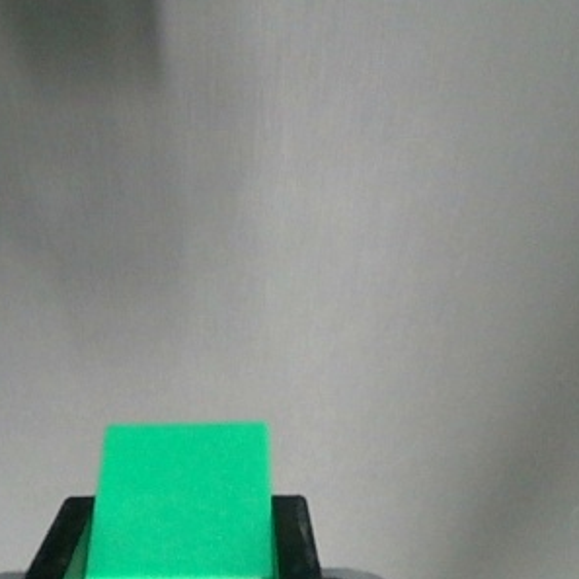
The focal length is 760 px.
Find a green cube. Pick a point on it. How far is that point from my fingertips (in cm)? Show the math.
Where the fingertips would meet: at (186, 572), depth: about 16.4 cm
Green cube: at (184, 535), depth: about 14.1 cm
Ahead = object depth - fingertip depth = 14.1 - 16.4 = -2.3 cm
Right of the fingertips: about 0.1 cm
Down from the fingertips: about -1.6 cm
Straight-line distance = sqrt(ahead^2 + right^2 + down^2) = sqrt((-2.3)^2 + 0.1^2 + (-1.6)^2) = 2.8 cm
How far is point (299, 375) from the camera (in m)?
0.307
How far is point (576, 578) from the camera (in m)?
0.475
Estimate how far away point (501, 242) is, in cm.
26.0
